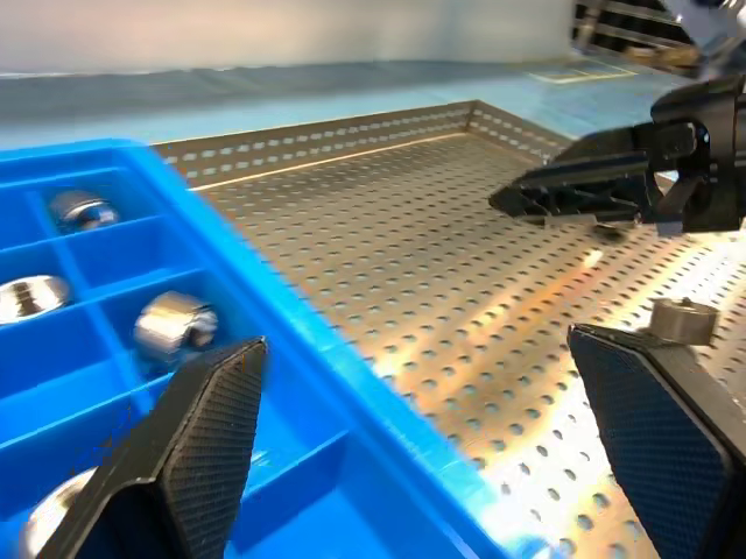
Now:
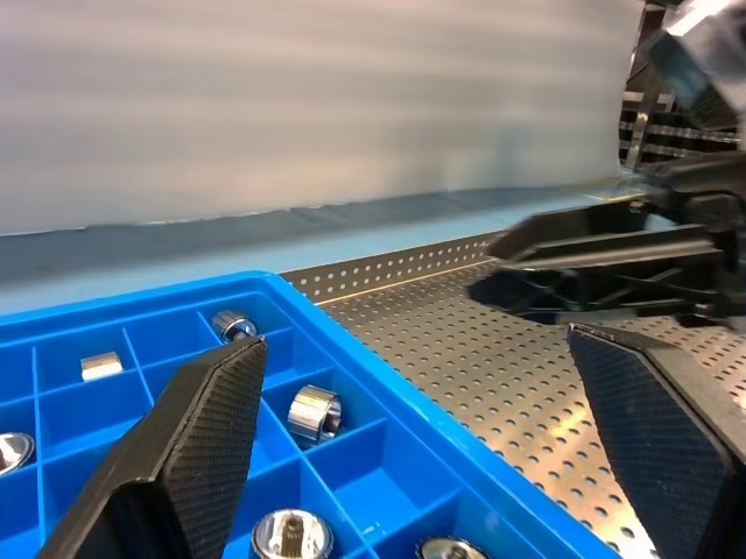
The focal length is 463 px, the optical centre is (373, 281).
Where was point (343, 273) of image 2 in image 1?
[242, 147]
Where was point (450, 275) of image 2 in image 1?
[375, 156]
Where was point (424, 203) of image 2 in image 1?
[354, 72]
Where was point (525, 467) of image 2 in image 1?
[437, 379]
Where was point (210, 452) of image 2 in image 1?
on the gripper
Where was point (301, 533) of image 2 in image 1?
hidden
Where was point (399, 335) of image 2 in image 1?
[306, 225]
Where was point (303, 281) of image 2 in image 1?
[190, 156]
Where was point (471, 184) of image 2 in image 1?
[408, 54]
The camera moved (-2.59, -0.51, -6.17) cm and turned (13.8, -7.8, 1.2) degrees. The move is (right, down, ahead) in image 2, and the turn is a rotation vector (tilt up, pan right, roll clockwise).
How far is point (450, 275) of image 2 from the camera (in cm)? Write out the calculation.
Match in image 1: (375, 156)
Lens distortion: small
Corrected for the turn = (375, 156) rotated by (-13.8, 7.8, -1.2) degrees = (436, 269)
Disparity in x = 436 - 450 = -14 px
Pixels from centre = 436 - 373 = 63 px
Depth = (focal length * move right - pixels from centre * move ahead) / disparity = (463 * (-2.59) - 63 * (-6.17)) / (-14) = (-1199.17 - (-388.71)) / (-14) = -810.46 / (-14) = 57.9 cm
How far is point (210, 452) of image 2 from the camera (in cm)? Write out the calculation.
Match in image 1: it moves with the camera, so can't triangulate
Estimated depth ~ 7.2 cm
